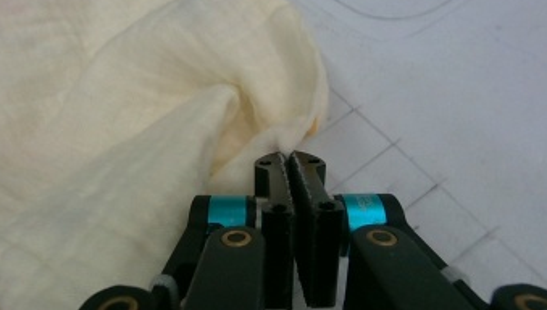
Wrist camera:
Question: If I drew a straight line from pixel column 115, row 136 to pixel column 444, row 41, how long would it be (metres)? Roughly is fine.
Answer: 0.13 m.

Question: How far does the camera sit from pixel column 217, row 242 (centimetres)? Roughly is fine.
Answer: 7 cm.

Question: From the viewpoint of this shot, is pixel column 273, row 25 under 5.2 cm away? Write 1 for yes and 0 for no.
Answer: 0

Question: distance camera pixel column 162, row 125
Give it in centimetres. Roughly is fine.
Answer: 13 cm.

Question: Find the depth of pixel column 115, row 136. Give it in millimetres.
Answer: 139 mm.

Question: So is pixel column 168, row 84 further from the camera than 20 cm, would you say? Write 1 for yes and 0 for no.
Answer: 0

